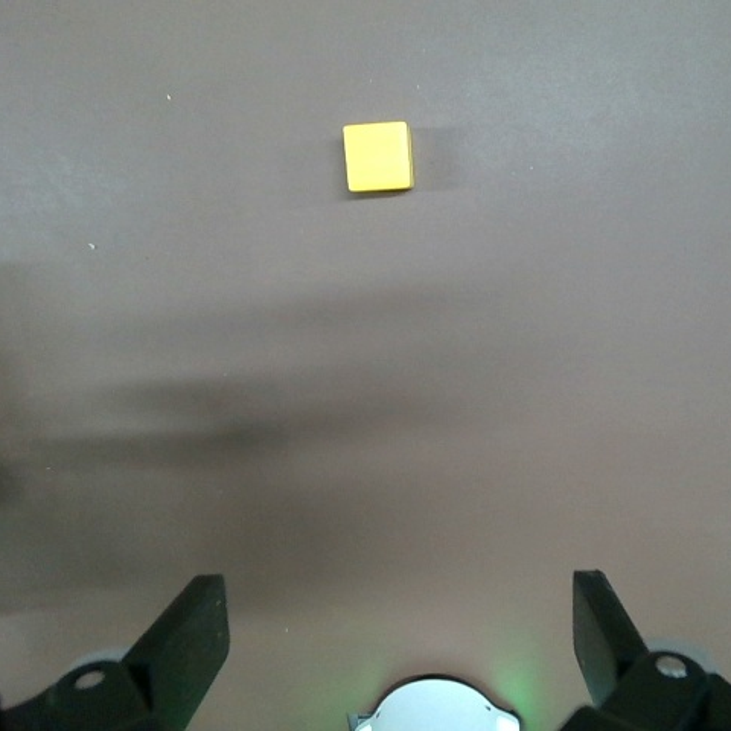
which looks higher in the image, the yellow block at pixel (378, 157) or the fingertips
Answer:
The yellow block at pixel (378, 157)
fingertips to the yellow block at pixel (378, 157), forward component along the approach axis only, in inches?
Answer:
13.0 inches
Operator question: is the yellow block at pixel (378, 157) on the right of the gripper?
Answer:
No
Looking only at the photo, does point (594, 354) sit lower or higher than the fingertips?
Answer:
Higher
